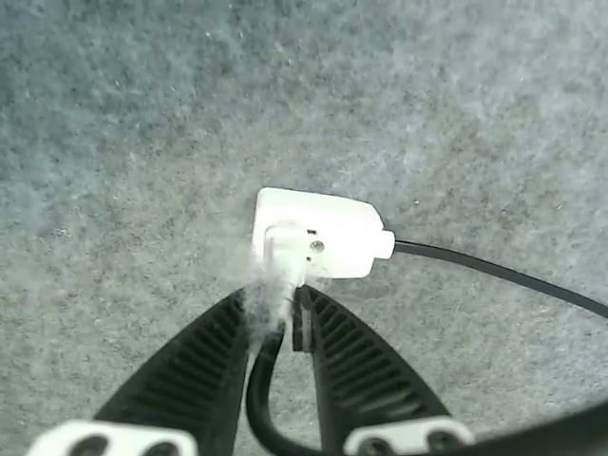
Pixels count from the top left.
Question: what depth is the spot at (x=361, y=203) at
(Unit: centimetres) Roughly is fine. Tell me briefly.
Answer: 17 centimeters.

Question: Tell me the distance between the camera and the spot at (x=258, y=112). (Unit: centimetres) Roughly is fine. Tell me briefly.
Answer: Somewhere near 16 centimeters.

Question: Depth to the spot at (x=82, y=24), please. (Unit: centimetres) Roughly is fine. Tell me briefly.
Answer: Depth: 15 centimeters.

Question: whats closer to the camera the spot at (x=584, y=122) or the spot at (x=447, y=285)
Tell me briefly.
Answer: the spot at (x=584, y=122)

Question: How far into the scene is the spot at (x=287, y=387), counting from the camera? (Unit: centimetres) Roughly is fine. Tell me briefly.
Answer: Somewhere near 22 centimeters.

